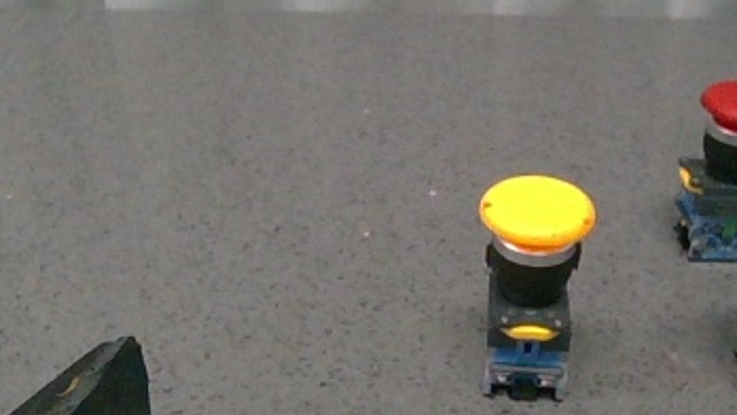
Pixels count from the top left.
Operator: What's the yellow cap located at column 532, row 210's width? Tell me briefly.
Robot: Around 3.8 cm across.
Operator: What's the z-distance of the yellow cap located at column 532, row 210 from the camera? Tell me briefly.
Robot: Depth: 27.9 cm.
